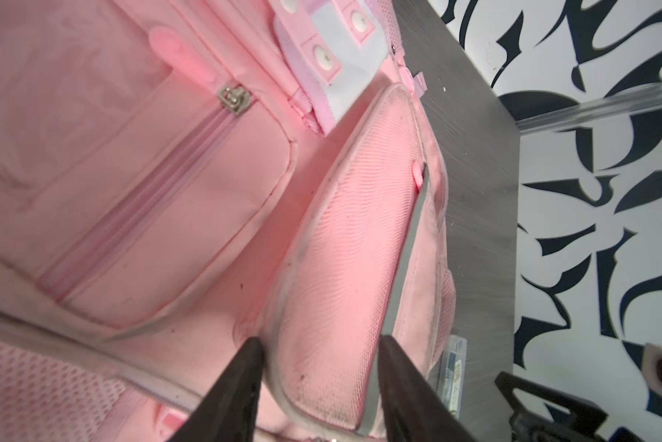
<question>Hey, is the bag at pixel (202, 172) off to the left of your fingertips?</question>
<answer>yes</answer>
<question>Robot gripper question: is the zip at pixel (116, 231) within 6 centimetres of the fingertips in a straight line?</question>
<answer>no</answer>
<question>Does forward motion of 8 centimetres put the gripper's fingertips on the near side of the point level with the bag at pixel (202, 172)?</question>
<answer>no</answer>
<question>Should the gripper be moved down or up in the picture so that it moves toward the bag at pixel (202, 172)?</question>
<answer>up</answer>
